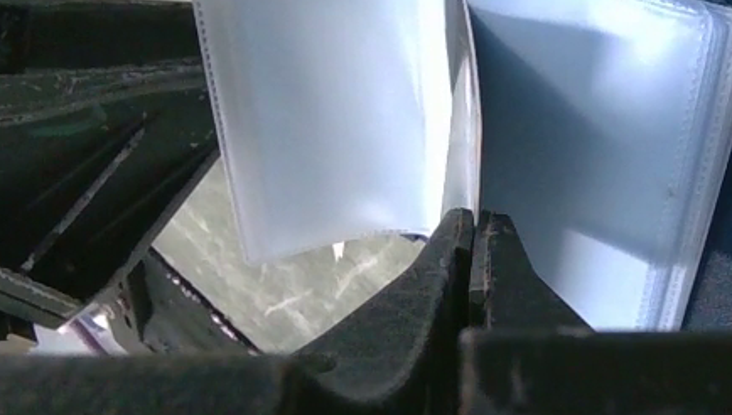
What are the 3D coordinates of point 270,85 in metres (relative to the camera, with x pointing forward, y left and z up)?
(0.186, 0.023, 0.030)

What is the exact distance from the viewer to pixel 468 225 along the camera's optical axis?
0.131 metres

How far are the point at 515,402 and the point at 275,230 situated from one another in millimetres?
177

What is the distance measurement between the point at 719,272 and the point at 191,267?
278 millimetres

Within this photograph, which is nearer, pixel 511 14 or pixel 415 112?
pixel 511 14

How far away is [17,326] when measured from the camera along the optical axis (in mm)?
208

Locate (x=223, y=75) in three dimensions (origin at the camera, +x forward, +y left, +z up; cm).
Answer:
(18.1, 3.3, 3.2)

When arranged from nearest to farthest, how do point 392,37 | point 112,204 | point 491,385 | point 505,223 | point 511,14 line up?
point 491,385
point 505,223
point 511,14
point 392,37
point 112,204

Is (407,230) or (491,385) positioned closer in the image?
(491,385)

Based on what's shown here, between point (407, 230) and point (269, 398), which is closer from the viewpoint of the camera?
point (269, 398)

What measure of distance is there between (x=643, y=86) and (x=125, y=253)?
0.144 meters

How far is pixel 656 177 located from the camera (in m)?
0.141

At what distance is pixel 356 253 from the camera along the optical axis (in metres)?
0.254

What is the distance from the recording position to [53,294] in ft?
0.656

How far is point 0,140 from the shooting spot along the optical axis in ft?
0.589

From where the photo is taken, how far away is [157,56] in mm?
215

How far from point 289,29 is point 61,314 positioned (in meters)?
0.094

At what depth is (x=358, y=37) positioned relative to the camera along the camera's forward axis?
18.0 centimetres

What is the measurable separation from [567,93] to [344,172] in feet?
0.233

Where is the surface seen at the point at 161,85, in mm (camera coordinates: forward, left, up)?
(193, 50, 31)

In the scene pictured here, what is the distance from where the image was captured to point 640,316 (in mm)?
159

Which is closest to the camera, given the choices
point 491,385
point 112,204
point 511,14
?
point 491,385

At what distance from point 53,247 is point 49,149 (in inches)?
1.05
